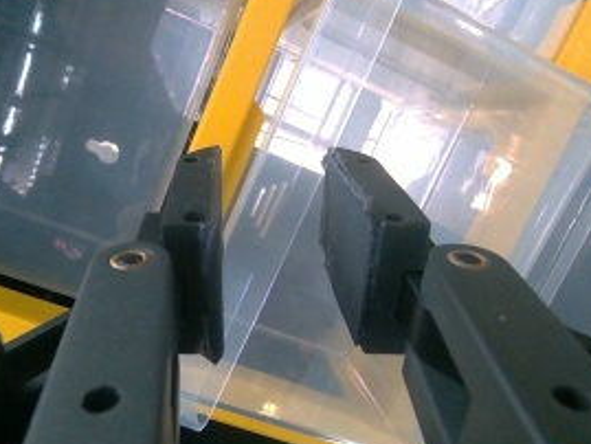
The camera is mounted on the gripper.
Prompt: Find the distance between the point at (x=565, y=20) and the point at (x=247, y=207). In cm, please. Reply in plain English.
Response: The segment joining the point at (x=565, y=20) and the point at (x=247, y=207) has a length of 12.0 centimetres.

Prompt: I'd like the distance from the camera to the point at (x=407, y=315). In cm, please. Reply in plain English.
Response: The point at (x=407, y=315) has a depth from the camera of 9.0 centimetres.

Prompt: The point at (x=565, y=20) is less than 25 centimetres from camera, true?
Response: Yes

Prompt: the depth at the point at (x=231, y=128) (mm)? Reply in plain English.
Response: In camera coordinates, the point at (x=231, y=128) has a depth of 134 millimetres.

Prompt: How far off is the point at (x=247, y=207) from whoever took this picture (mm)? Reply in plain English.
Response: Along the camera's viewing axis, the point at (x=247, y=207) is 104 millimetres out.

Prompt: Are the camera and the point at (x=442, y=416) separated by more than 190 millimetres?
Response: No

